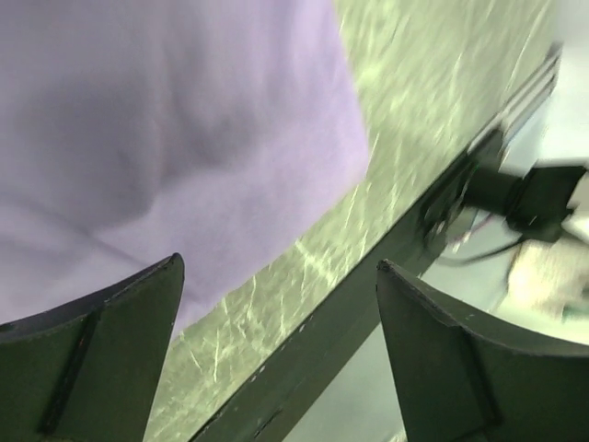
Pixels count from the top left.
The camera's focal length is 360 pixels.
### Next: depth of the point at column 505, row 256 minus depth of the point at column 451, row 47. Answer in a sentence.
The gap is 41.5 centimetres.

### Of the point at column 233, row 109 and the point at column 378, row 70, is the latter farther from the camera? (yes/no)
Yes.

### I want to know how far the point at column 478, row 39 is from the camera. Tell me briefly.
Maybe 38.7 centimetres.

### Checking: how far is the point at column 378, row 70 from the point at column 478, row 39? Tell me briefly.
17.4 centimetres

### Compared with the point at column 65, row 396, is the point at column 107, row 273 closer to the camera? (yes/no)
No.

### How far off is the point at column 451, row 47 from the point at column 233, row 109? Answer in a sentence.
My estimate is 27.4 centimetres.

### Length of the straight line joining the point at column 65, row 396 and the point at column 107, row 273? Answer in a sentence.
I'd say 12.1 centimetres.

